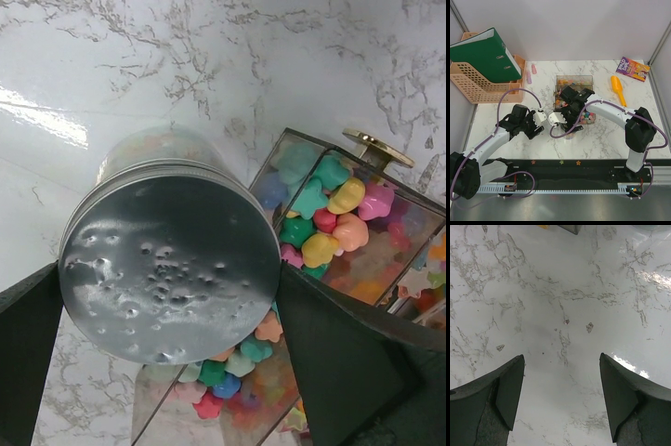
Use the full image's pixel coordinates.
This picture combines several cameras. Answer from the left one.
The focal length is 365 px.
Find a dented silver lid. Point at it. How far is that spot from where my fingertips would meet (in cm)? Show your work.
Where the fingertips would meet: at (168, 274), depth ~ 14.9 cm
Dented silver lid: at (171, 265), depth ~ 12.9 cm
Forward = object depth - fingertip depth = 12.9 - 14.9 = -2.0 cm
Right of the fingertips ~ 0.1 cm
Down from the fingertips ~ -0.6 cm
Straight-line distance = sqrt(forward**2 + right**2 + down**2) = sqrt((-2.0)**2 + 0.1**2 + (-0.6)**2) = 2.1 cm
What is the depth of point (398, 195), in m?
0.214
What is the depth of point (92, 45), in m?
0.196
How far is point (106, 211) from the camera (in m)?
0.121
